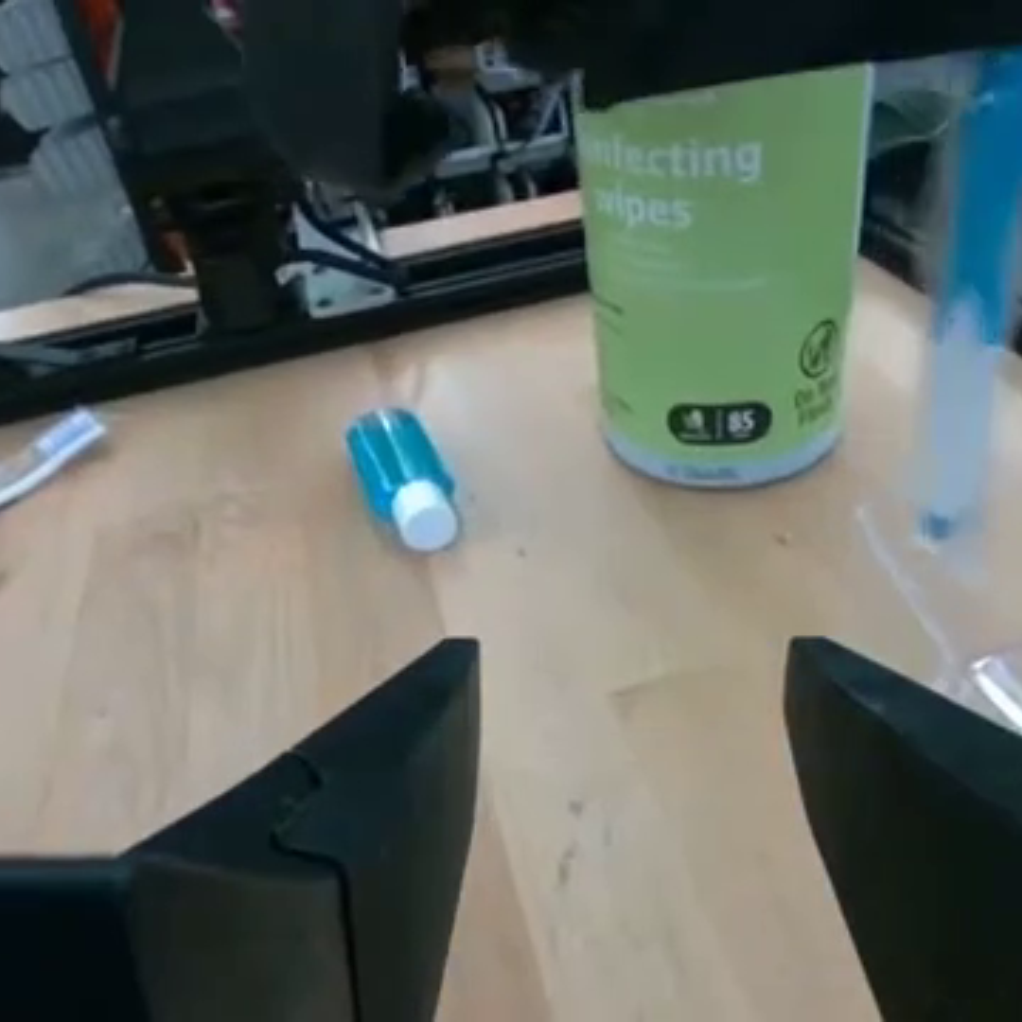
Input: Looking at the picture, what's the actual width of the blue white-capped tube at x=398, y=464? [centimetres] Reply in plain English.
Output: 3.6 centimeters or so.
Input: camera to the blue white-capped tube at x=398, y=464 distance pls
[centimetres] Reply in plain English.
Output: Looks like 39.6 centimeters.
